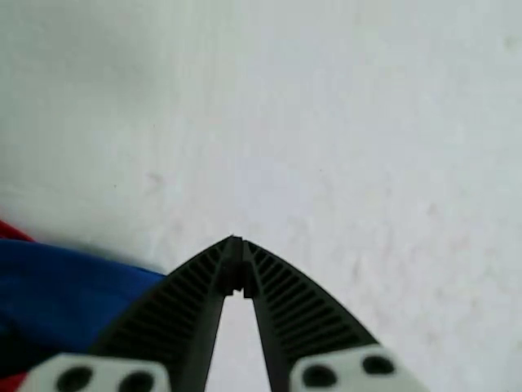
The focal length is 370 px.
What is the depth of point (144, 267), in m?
0.215
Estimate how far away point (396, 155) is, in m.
0.200
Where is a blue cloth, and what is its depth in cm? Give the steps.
Pixel: (60, 294)
Endpoints: (58, 349), (82, 253)
Span in the image = √((82 - 58)² + (349 - 253)²) = 99 px
True span ≈ 5.6 cm
Distance from the camera = focal length × true span / span in the image = 370 × 5.6 / 99 = 20.9 cm
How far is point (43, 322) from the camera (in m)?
0.206
